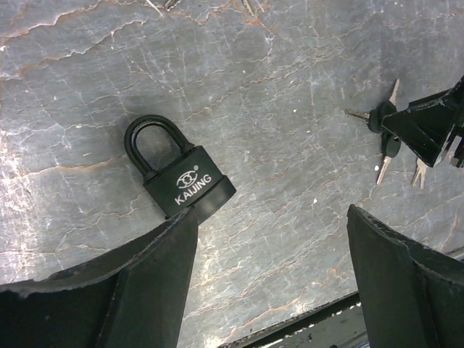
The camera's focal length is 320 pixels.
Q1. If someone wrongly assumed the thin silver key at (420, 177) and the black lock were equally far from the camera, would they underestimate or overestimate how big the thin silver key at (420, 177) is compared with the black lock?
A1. underestimate

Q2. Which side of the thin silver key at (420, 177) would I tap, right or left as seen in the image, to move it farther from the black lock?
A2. left

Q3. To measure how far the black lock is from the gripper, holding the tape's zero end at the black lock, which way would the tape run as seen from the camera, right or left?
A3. right

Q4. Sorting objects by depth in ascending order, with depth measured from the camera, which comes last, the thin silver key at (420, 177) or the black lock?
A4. the thin silver key

